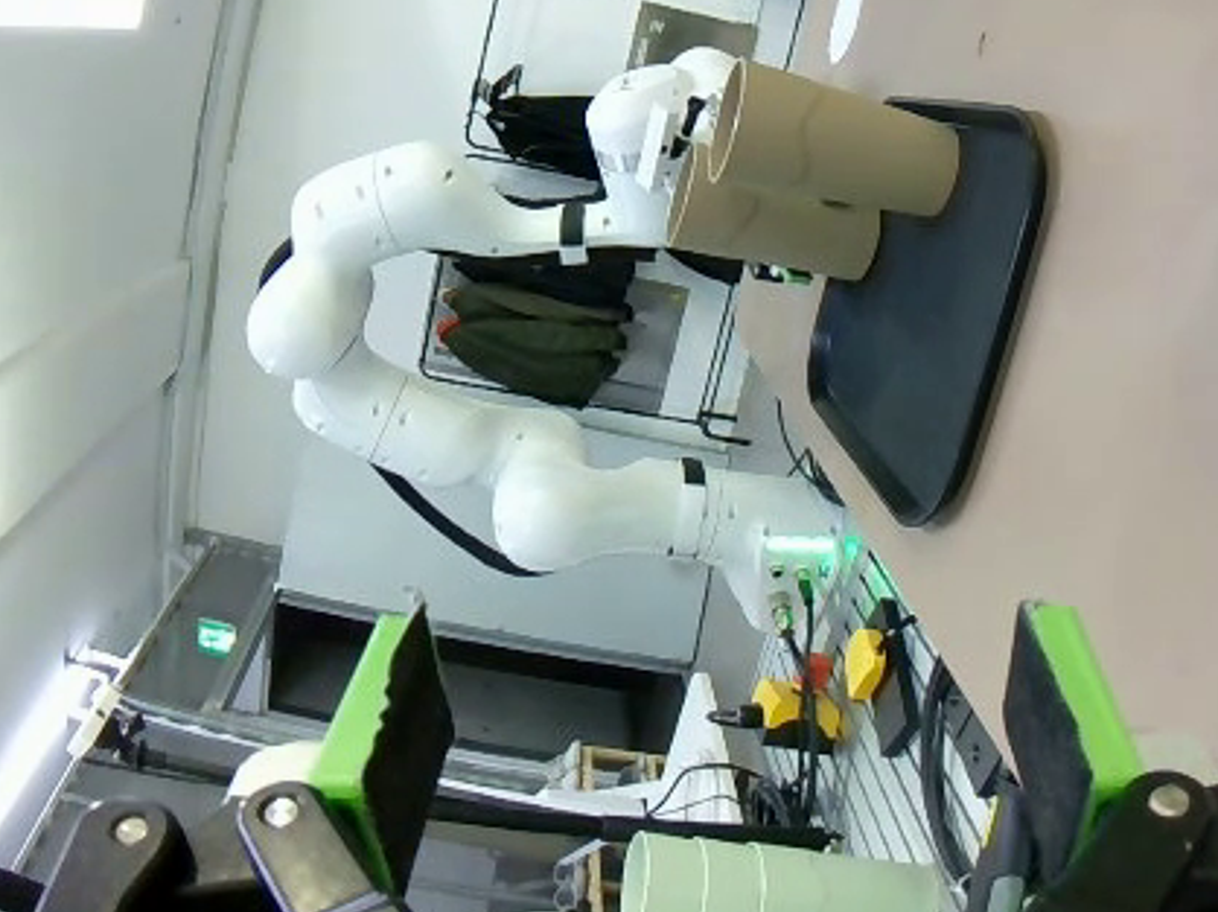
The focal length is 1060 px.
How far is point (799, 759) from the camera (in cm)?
108.7
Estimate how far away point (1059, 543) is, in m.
0.49
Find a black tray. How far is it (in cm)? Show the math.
Pixel: (910, 339)
Edges: (868, 475), (983, 105)
Span in pixels = sqrt((983 - 868)**2 + (475 - 105)**2) = 387 px
True span ~ 26.5 cm
Distance from the camera = focal length * true span / span in pixels = 1060 * 26.5 / 387 = 72.6 cm
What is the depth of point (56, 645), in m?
3.33
